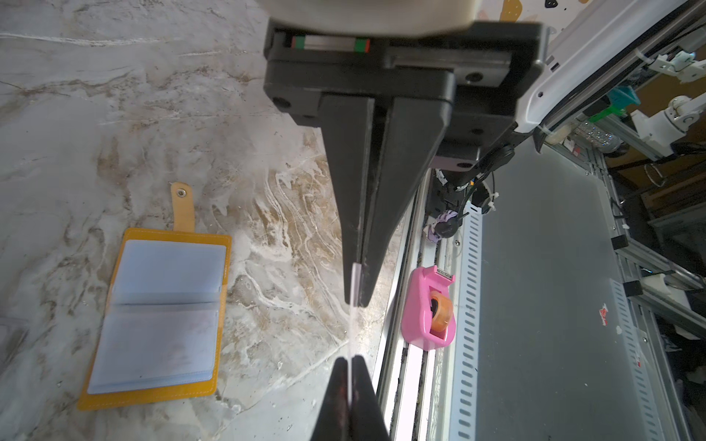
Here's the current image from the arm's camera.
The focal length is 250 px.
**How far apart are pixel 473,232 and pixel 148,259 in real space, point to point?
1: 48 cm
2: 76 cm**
1: 48 cm

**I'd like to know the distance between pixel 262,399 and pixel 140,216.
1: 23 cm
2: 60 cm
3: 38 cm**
1: 23 cm

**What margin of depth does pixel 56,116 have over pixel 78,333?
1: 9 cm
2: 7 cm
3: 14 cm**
2: 7 cm

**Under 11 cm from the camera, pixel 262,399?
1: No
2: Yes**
1: No

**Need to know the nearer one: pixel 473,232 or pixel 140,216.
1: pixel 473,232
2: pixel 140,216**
2: pixel 140,216

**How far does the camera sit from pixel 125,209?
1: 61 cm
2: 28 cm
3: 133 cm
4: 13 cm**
2: 28 cm

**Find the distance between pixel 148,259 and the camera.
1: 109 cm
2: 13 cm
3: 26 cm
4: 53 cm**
3: 26 cm

